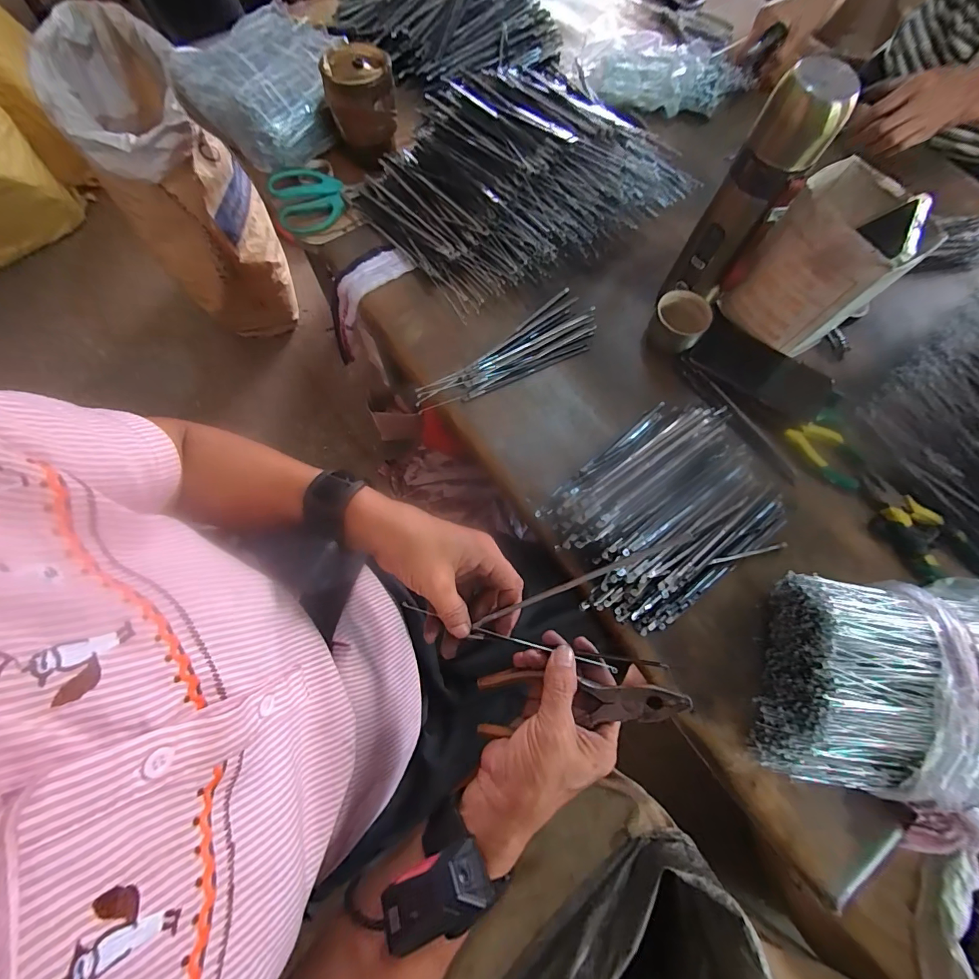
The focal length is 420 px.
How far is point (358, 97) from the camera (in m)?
0.509
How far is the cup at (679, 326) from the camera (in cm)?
50.9
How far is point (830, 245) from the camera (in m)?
0.410
